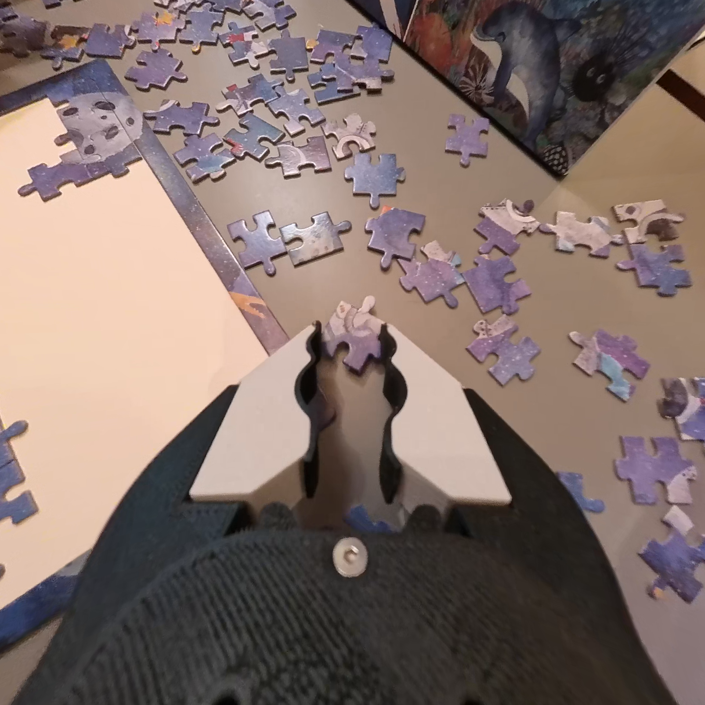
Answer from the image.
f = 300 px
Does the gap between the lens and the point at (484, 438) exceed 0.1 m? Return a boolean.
False
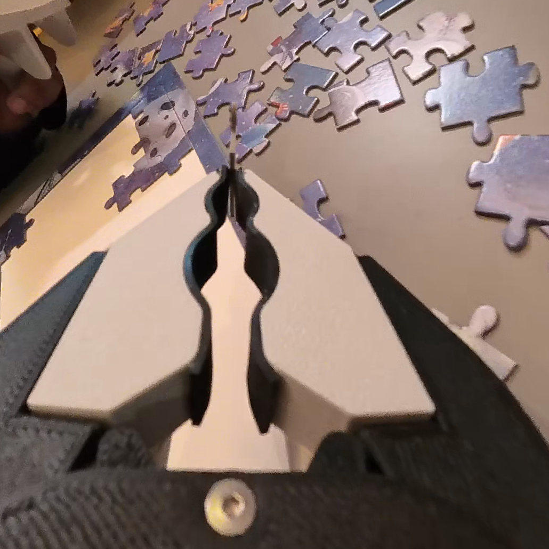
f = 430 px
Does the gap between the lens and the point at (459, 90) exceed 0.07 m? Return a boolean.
True
